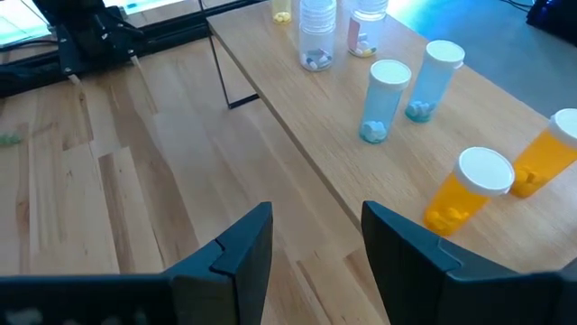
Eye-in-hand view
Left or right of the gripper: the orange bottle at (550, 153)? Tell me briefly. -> The answer is right.
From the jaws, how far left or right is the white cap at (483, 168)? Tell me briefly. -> 3.3 inches right, approximately.
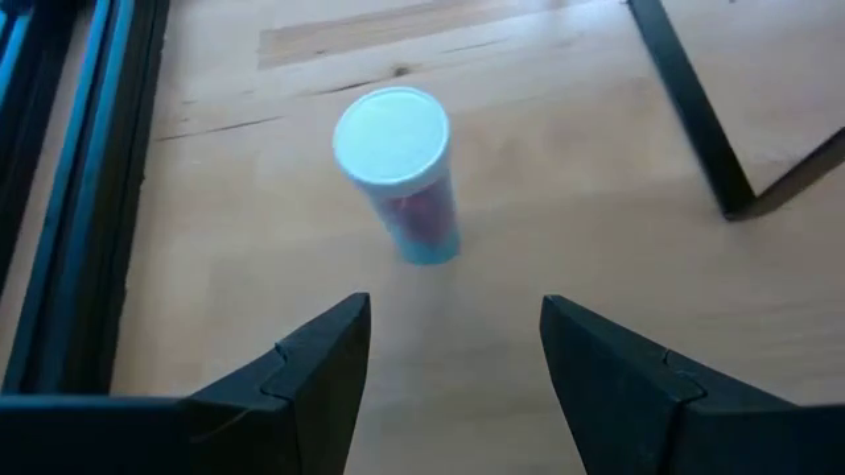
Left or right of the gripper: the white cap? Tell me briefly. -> The answer is left.
